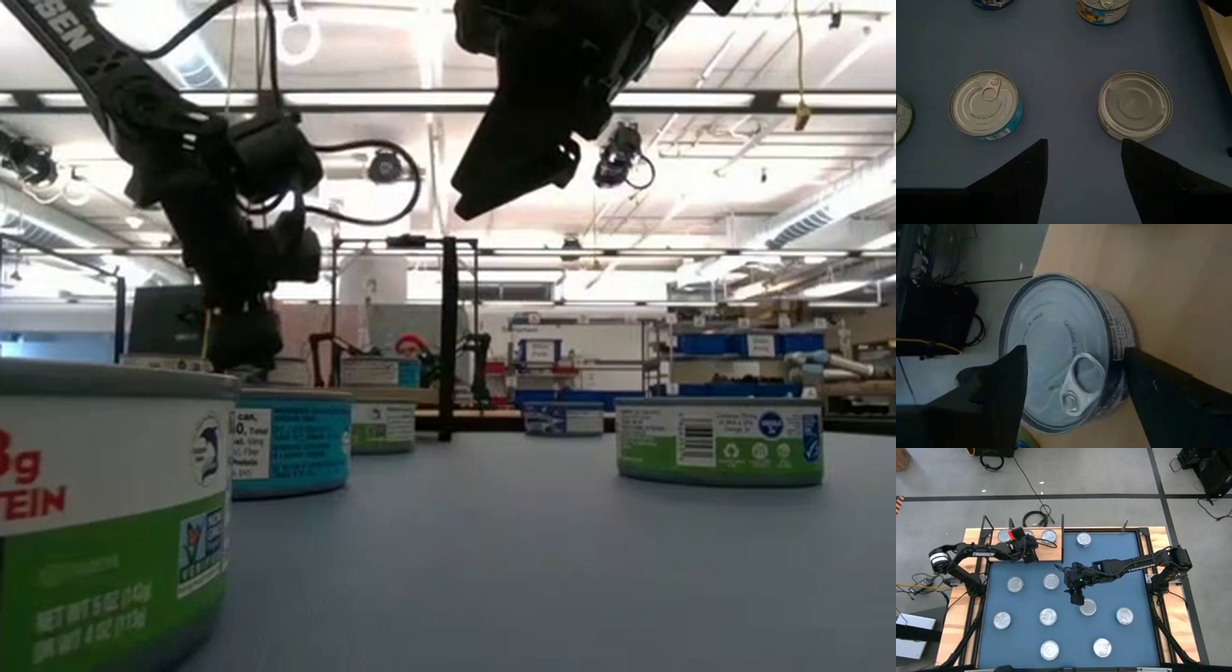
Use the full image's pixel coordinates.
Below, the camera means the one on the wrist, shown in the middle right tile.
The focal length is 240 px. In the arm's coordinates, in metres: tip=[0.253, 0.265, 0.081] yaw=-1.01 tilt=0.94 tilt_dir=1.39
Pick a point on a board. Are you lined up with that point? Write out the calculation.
Board: at (1203, 294)
Where the gripper would land if lowered straight down: (1080, 359)
Gap right in the image ~ 0.047 m
Gap up in the image ~ 0.027 m
Image right, in the arm's axes = (cos(yaw), sin(yaw)) = (cos(-1.01), sin(-1.01)) = (0.532, -0.847)
Image up, in the arm's axes = (-sin(yaw), cos(yaw)) = (0.847, 0.532)
Move = gap right * image right + gap up * image up = 0.047 * (0.532, -0.847) + 0.027 * (0.847, 0.532) = (0.048, -0.025) m
New position = tip + move = (0.253, 0.265) + (0.048, -0.025) = (0.301, 0.240) m
Distance to move = sqrt(0.048**2 + (-0.025)**2) = 0.054 m
Lined up (within 0.02 m)? 0.054 >= 0.02, so no
